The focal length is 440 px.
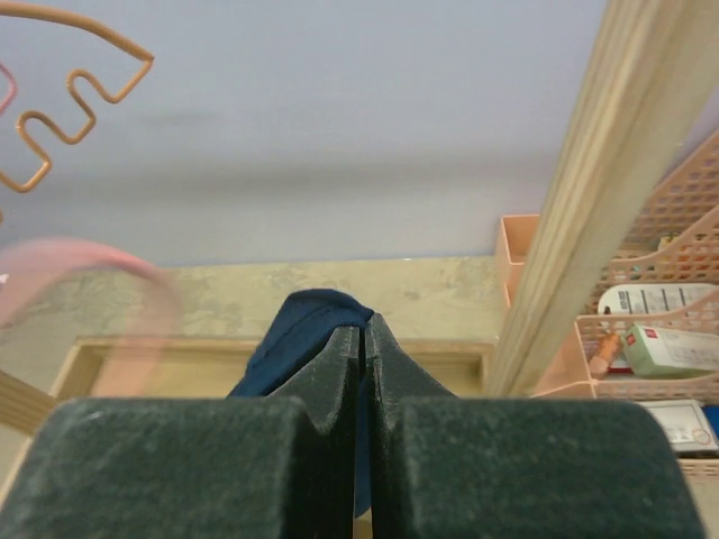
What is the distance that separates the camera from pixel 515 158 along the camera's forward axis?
544 millimetres

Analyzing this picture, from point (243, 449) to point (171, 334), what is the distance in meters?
0.694

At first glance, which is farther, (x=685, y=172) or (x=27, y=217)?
(x=27, y=217)

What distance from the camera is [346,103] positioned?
0.495m

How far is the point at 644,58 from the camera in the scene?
0.116m

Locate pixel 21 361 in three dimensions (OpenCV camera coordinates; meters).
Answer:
(-0.522, 0.129, 0.658)

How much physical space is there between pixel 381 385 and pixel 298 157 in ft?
1.673

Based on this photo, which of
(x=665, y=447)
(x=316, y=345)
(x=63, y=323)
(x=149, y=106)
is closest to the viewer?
(x=665, y=447)

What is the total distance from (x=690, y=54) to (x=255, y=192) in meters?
0.554

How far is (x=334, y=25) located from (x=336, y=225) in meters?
0.282

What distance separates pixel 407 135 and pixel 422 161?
4.3 cm

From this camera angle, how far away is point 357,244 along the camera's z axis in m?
0.682

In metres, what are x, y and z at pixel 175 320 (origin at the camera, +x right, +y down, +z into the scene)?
(-0.293, 0.069, 0.673)

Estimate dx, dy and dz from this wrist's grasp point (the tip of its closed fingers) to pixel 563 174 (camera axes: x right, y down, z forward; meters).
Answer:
(0.083, -0.058, 0.032)

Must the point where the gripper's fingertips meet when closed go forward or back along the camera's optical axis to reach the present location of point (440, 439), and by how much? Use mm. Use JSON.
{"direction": "back", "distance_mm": 117}

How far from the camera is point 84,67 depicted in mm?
471

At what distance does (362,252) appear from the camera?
696 millimetres

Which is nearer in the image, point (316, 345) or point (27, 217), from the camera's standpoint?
point (316, 345)

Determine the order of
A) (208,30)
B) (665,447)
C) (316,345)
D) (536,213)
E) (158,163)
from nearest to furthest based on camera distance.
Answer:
(665,447) < (316,345) < (208,30) < (158,163) < (536,213)

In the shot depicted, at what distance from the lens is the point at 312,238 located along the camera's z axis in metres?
0.677

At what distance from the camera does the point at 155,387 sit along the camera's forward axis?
1.984 ft

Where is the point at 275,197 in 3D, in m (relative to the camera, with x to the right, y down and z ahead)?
(-0.126, -0.109, 0.611)

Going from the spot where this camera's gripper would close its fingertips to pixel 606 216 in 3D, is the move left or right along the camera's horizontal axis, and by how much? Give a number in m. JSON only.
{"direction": "right", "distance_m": 0.086}

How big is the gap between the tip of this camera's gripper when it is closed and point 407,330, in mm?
484

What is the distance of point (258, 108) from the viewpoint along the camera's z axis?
50.4cm

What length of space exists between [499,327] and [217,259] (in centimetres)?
45.5

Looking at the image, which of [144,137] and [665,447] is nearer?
[665,447]
